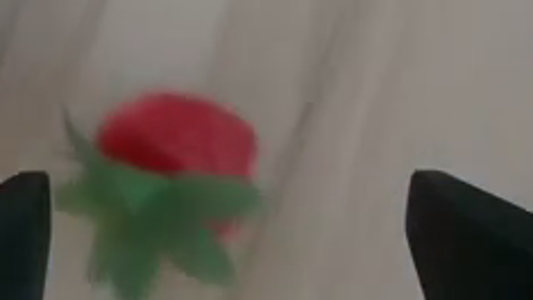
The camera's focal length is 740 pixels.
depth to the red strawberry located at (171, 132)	6 inches
